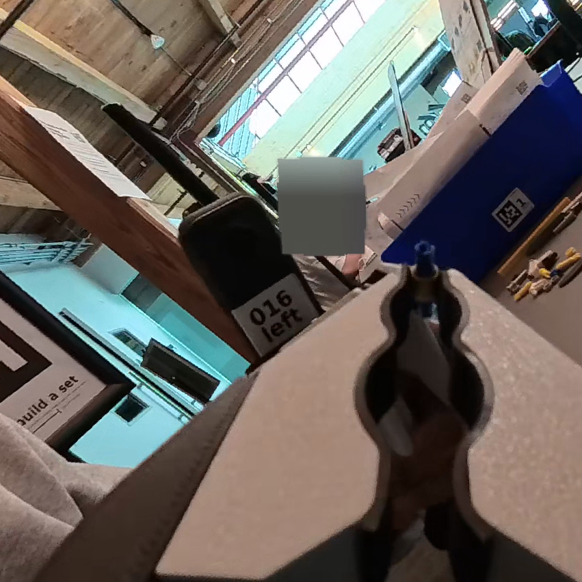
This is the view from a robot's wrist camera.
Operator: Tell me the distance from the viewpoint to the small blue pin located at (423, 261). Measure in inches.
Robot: 5.4 inches
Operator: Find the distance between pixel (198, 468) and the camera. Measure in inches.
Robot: 3.2 inches
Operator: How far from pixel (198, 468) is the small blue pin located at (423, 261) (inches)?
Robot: 3.1 inches
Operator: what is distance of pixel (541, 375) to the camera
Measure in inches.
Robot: 3.4 inches
